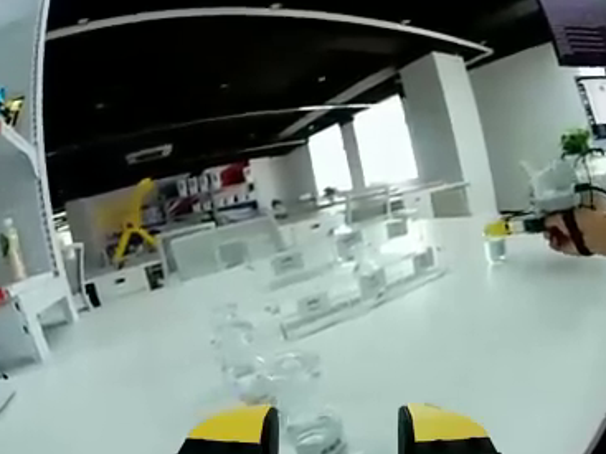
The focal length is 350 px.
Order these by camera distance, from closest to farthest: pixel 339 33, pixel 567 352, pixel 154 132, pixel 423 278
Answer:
pixel 567 352, pixel 423 278, pixel 339 33, pixel 154 132

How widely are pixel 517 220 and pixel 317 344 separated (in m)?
0.384

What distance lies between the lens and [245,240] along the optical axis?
4.510 ft

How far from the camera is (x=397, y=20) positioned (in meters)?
3.370

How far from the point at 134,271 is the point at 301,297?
2186 millimetres

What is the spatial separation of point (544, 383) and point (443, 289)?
0.311 m

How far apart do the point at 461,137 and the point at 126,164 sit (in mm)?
5314

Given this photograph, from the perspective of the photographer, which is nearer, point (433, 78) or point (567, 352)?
point (567, 352)

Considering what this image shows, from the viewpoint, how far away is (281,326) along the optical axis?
0.490 meters

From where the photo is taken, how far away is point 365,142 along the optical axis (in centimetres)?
565.4

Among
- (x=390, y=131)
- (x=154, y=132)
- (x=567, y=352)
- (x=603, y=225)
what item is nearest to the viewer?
(x=567, y=352)

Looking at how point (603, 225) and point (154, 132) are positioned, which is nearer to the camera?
point (603, 225)

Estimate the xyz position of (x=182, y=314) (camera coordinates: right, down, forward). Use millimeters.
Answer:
(-285, 201, 768)

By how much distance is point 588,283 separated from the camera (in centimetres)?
36.1

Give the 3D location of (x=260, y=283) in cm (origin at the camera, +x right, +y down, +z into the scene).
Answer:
(-6.8, 8.7, 54.2)

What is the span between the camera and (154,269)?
236.4 centimetres

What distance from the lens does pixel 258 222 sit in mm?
1417

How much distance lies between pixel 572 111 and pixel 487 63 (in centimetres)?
163.7

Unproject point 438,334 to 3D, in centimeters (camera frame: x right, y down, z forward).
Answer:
(16.1, 12.9, 38.3)

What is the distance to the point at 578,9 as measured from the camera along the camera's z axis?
25.65 inches

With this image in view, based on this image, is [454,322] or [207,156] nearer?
[454,322]

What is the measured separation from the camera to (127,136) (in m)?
4.678

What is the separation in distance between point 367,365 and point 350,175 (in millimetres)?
5523
